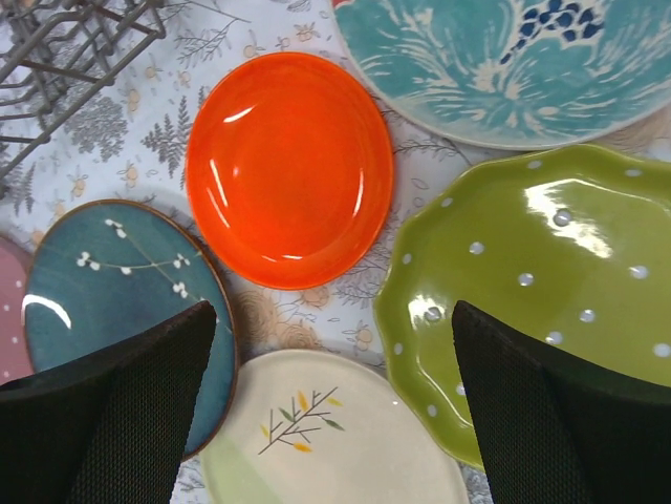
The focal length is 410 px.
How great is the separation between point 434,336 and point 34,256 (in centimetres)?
32.7

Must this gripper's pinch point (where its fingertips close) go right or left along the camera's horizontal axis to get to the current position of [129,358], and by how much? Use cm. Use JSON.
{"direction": "left", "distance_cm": 4.4}

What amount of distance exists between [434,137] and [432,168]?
0.02 m

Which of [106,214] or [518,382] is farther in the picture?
[106,214]

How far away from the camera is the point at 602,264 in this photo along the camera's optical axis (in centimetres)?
21.8

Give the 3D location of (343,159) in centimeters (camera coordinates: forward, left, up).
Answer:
(26.1, -0.5, 6.2)

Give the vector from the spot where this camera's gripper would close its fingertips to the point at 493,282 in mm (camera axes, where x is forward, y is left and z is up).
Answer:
(90, -93, 4)

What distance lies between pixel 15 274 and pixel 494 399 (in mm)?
447

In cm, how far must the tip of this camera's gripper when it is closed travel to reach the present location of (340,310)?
13.8

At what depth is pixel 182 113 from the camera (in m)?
0.31

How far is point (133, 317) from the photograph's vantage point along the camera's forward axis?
341 mm

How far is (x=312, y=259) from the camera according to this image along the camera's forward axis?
27.5 centimetres

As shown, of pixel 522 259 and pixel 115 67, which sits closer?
pixel 522 259

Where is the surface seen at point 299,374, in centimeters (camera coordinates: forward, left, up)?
(30.0, 2.7, -8.6)

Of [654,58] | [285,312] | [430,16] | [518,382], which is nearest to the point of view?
[518,382]

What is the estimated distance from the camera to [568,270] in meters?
0.22

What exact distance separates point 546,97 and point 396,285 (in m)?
0.13

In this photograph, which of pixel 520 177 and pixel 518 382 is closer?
pixel 518 382

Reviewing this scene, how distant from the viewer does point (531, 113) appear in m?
0.21

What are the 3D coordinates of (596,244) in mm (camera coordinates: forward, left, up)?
(217, -138, 7)

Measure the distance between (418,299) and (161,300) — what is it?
20.4 cm

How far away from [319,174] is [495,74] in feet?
0.39

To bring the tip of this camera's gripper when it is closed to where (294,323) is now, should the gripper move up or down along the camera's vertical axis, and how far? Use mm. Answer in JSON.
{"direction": "down", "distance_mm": 30}

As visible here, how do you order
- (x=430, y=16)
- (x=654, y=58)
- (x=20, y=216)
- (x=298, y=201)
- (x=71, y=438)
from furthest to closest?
(x=20, y=216) > (x=298, y=201) > (x=430, y=16) > (x=654, y=58) > (x=71, y=438)

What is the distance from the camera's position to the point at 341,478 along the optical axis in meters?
0.30

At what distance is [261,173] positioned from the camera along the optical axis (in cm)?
28.4

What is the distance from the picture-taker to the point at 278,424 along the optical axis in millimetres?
311
